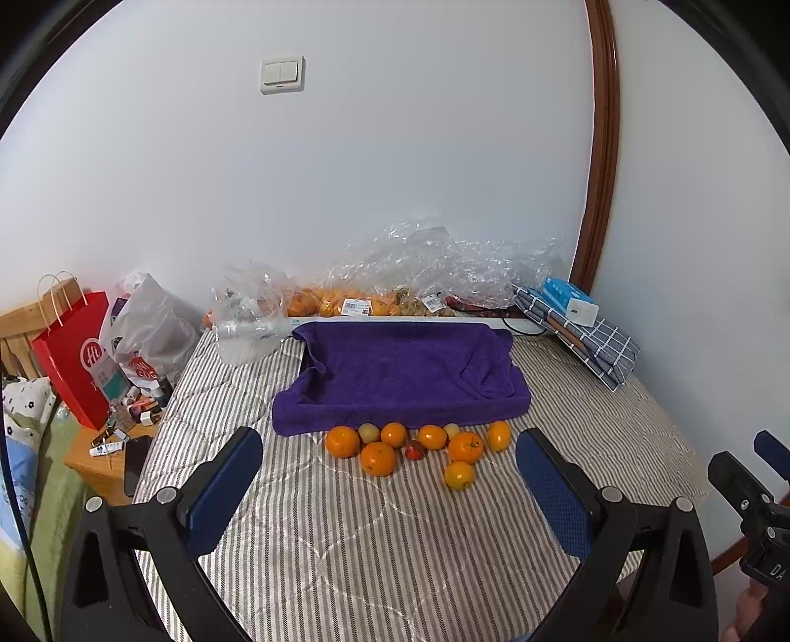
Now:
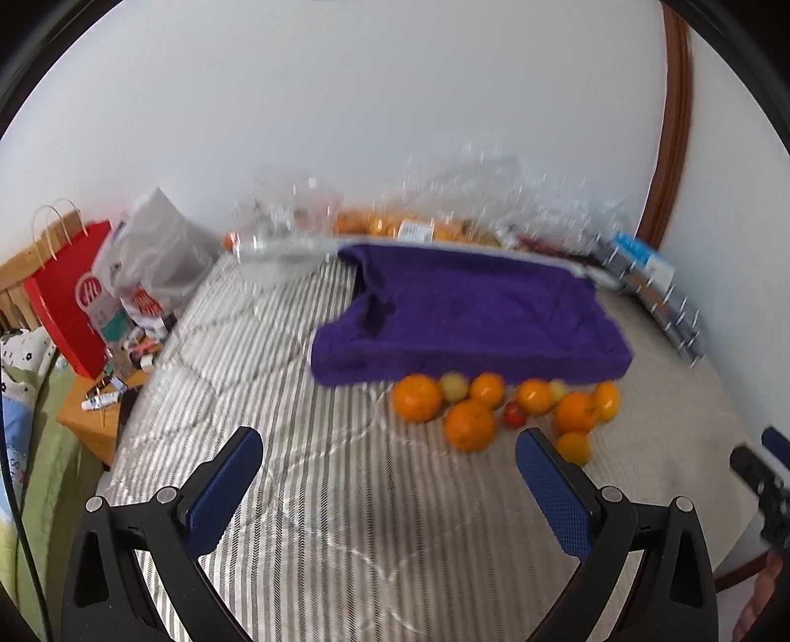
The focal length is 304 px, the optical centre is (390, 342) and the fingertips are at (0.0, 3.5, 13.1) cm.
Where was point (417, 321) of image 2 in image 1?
[350, 385]
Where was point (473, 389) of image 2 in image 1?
[382, 435]
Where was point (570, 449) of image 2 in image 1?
[454, 473]
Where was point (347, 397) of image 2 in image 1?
[297, 442]
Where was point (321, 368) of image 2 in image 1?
[279, 423]
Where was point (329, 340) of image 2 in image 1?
[283, 404]
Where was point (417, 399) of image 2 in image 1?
[340, 442]
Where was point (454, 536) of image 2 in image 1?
[365, 531]
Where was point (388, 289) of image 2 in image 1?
[329, 359]
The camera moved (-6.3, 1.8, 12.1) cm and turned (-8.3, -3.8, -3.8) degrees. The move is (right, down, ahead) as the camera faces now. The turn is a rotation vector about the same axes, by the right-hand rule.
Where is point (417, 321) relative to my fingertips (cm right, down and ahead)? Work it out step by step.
In image 1: (350, 385)
Lens distortion: small
Without the rotation = (350, 385) rotated by (8.3, 3.8, 3.8) degrees = (369, 339)
Parallax in x = 369 - 417 = -48 px
Pixels from centre = 369 - 390 = -21 px
Depth = (focal length * move right - pixels from centre * move ahead) / parallax = (304 * (-6.3) - (-21) * 12.1) / (-48) = (-1915.2 - (-254.1)) / (-48) = -1661.1 / (-48) = 34.6 cm
Right of the camera = (x - centre x) * depth / focal length = (417 - 390) * 34.6 / 304 = 3.1 cm
Down from the camera = (y - centre y) * depth / focal length = (321 - 342) * 34.6 / 304 = -2.4 cm
From the fingertips = (right, down, depth) - fingertips = (3.1, -2.4, 34.6) - (0.0, 3.5, 13.1) = (3.1, -5.9, 21.5) cm
Between the fingers? no
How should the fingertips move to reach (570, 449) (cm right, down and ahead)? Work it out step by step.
In image 1: (454, 473)
Lens distortion: too large to triangulate
Depth by eye ~ 20.6 cm
Right of the camera ~ 14.7 cm
Down from the camera ~ 8.8 cm
From the fingertips = (right, down, depth) - fingertips = (14.7, 8.8, 20.6) - (0.0, 3.5, 13.1) = (14.7, 5.3, 7.5) cm
Between the fingers? no
